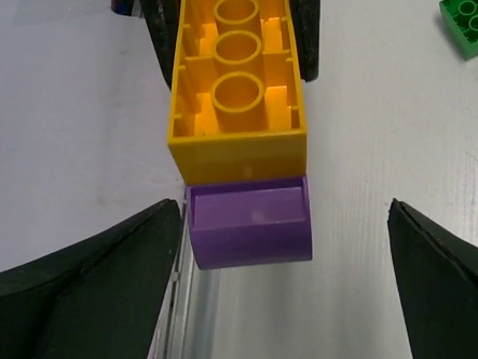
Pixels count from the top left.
Someone behind the camera has a finger on the green brick at pixel (473, 20). Should I tell them to slide it right or left to reach the purple brick at pixel (249, 223)? Answer: left
If the green brick at pixel (473, 20) and the purple brick at pixel (249, 223) were slid sideways until both sat on one line of sight from the camera, which would be hidden behind the other, the green brick at pixel (473, 20) or the purple brick at pixel (249, 223)? Answer: the green brick
Suppose you skip the green brick at pixel (473, 20) except when it is farther from the camera than the purple brick at pixel (249, 223). Do you skip the green brick at pixel (473, 20)? Answer: no
To reach the purple brick at pixel (249, 223) starting at the green brick at pixel (473, 20), which would be the wrong way to move in the image, right or left? Answer: right
